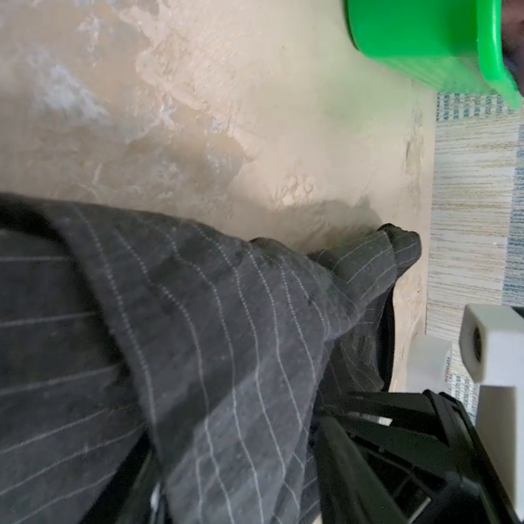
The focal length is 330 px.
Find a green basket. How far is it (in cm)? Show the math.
Location: (425, 11)
Edges: (352, 36), (500, 36)
Size in pixels = 500 - 352 = 148 px
Physical size: about 10.0 cm
Depth = focal length * physical size / size in pixels = 330 * 10.0 / 148 = 22.3 cm
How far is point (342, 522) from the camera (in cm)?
7.5
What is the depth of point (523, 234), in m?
0.494
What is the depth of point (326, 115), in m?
0.244
